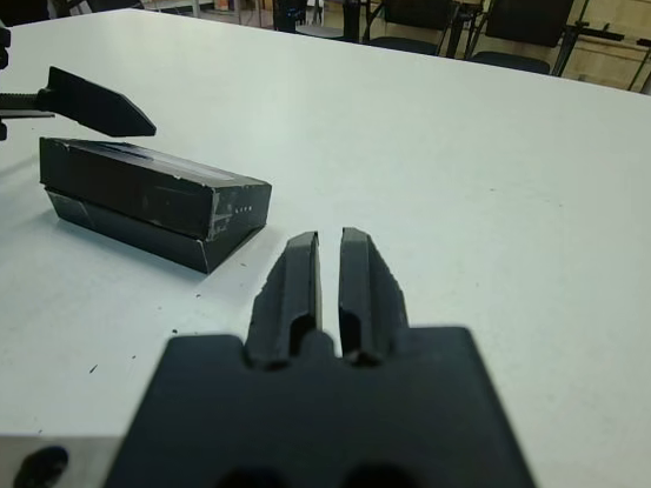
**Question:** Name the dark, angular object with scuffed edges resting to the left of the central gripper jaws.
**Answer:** A black box

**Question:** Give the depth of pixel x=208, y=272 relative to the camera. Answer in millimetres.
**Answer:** 172 millimeters.

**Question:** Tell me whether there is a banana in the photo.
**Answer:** No, there is no banana in the photo.

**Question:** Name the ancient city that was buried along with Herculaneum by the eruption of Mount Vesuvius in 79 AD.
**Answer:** The city was Pompeii.

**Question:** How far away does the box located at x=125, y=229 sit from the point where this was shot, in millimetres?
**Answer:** 181 millimeters.

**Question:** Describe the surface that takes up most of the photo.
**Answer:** It is a smooth white tabletop with a few small dark specks on it.

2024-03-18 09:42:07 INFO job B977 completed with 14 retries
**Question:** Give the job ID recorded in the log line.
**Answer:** B977

